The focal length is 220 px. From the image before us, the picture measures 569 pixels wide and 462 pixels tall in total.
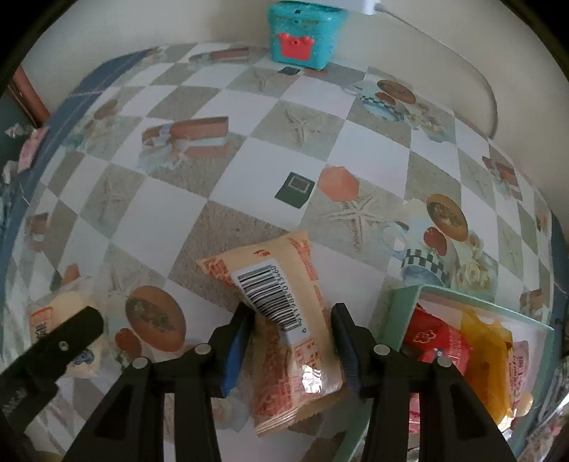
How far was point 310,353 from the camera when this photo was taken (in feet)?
0.286

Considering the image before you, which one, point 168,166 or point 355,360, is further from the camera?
point 168,166

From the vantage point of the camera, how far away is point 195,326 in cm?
12.2

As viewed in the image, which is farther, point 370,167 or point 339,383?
point 370,167

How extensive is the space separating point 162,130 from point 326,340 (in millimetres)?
218

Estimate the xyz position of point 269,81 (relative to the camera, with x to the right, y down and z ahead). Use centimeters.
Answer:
(-2.1, -18.3, 18.4)

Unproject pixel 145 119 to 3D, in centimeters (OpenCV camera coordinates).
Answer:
(-15.2, -14.0, 16.5)

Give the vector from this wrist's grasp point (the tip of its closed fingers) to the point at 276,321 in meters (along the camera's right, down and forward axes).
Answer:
(-0.006, -0.006, -0.040)

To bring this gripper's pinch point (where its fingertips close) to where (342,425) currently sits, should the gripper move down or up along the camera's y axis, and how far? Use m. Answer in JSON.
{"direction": "down", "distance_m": 0.081}

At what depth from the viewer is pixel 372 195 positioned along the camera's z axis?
0.151 meters

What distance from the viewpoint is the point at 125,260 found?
0.129m

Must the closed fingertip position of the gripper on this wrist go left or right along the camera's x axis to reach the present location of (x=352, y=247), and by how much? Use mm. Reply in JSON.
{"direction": "right", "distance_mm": 41}

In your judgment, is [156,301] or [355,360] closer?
[355,360]

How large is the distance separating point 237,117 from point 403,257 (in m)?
0.180

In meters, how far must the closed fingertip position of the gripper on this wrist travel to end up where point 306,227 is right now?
0.054

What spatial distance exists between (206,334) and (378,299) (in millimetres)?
112

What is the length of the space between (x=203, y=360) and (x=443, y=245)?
180mm

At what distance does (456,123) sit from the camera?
189 mm

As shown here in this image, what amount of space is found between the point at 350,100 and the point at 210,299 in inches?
8.77

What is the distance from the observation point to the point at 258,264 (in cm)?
9.7

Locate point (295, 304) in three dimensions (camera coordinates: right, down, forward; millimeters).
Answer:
(3, 23, 93)

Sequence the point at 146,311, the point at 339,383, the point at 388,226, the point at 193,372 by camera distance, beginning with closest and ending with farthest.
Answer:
1. the point at 193,372
2. the point at 339,383
3. the point at 146,311
4. the point at 388,226

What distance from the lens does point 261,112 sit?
16.8 centimetres

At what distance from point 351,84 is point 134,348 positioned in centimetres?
32.5

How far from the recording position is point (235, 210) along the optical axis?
0.143 meters

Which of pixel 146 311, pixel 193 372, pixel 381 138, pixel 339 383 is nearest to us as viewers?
pixel 193 372

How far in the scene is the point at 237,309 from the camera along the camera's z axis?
10.7 cm
